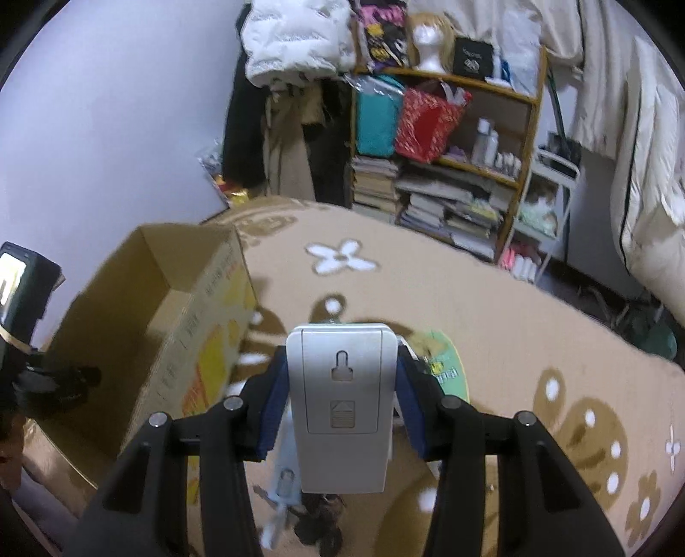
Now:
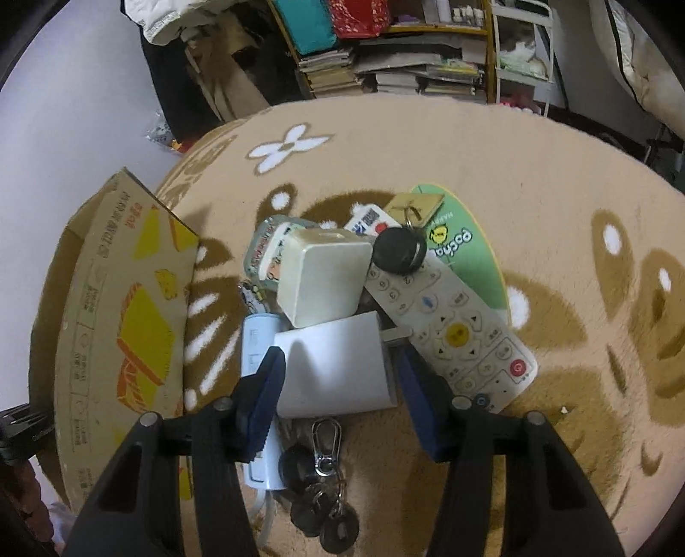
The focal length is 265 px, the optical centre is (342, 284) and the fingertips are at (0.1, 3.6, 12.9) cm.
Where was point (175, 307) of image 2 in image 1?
[232, 353]
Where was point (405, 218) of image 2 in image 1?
[420, 352]
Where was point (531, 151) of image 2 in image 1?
[515, 318]
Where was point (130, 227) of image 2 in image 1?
[227, 278]
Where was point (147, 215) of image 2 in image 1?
[237, 272]
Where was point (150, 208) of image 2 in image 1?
[239, 267]
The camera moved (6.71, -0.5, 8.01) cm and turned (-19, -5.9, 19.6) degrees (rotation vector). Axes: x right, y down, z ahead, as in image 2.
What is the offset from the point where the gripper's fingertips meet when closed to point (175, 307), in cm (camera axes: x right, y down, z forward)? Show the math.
Same point in image 1: (232, 353)
Lens distortion: too large to triangulate
Estimated depth ~ 18.5 cm
Right of the camera ~ -13.7 cm
Down from the camera ~ 1.9 cm
Offset = (right, down, depth) - fingertips = (-13.7, 1.9, 18.5) - (0.1, 3.6, 12.9) = (-13.8, -1.7, 5.6) cm
Between the fingers? no
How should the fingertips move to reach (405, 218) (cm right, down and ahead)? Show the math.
Same point in image 1: (420, 352)
Lens distortion: too large to triangulate
Estimated depth ~ 16.0 cm
Right of the camera ~ 4.0 cm
Down from the camera ~ -4.2 cm
Offset = (right, down, depth) - fingertips = (4.0, -4.2, 16.0) - (0.1, 3.6, 12.9) = (3.9, -7.8, 3.1) cm
Between the fingers? no
